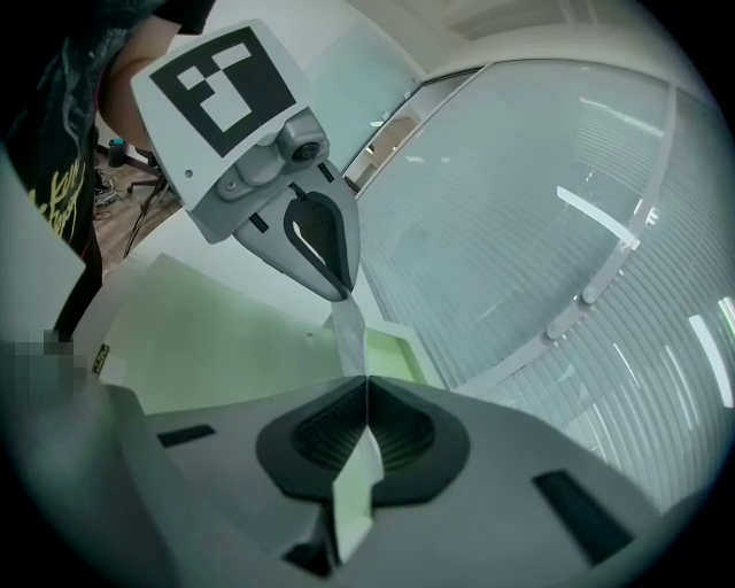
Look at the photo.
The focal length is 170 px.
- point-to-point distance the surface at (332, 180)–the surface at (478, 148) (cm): 62.7
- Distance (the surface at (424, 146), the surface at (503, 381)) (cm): 90.3
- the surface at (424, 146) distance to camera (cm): 63.0
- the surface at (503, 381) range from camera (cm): 24.8
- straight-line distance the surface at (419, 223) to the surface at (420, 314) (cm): 30.2
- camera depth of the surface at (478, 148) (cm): 42.3
